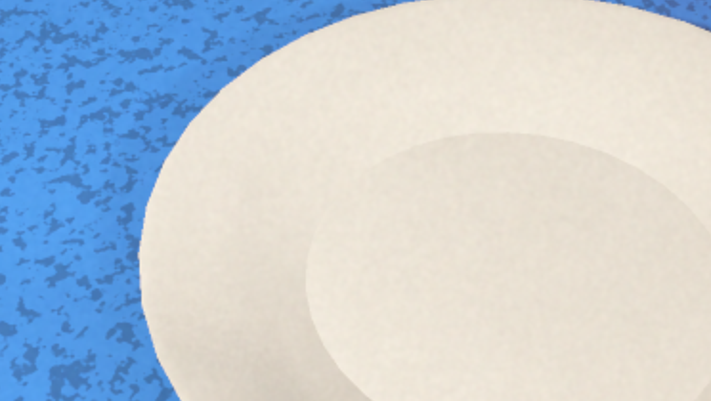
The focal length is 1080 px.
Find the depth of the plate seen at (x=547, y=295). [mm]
250 mm

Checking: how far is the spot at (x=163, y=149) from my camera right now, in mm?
289 mm

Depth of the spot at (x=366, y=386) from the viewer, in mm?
233 mm

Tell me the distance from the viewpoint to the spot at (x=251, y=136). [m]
0.270 m

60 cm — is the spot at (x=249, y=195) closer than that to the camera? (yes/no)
yes

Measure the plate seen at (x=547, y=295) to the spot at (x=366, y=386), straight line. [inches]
1.9 in

